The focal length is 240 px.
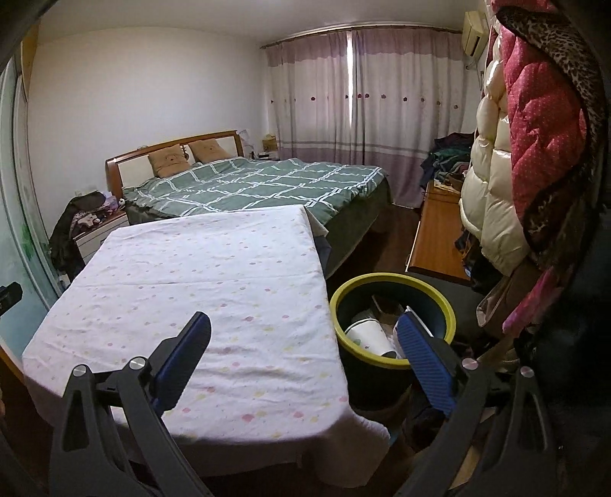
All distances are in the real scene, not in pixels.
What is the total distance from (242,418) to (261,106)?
4.025m

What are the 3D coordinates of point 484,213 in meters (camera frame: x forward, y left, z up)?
(0.370, -0.369, 0.075)

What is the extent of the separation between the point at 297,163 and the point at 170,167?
1.405 m

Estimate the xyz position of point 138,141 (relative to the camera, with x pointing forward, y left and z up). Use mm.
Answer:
(1907, 1800, 1195)

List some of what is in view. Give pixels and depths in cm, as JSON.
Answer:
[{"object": "white cup", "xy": [369, 337], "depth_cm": 36.5}, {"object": "yellow-rimmed bin", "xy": [393, 302], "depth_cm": 47.2}]

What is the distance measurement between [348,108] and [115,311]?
326.6cm

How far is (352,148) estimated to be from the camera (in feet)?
9.546

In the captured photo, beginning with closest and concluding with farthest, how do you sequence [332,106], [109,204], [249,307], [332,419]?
1. [332,419]
2. [249,307]
3. [109,204]
4. [332,106]

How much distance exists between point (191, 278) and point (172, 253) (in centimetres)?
13.6

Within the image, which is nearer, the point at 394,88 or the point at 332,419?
the point at 332,419

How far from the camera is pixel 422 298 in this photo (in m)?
0.435

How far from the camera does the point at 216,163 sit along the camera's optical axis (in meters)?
2.430

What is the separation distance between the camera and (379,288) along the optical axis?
1.564 feet

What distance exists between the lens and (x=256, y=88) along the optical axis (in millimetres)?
3056

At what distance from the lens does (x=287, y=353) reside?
0.861 feet

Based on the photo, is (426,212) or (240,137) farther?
(240,137)

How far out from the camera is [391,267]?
1.793 meters

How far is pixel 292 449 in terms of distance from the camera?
0.550 ft
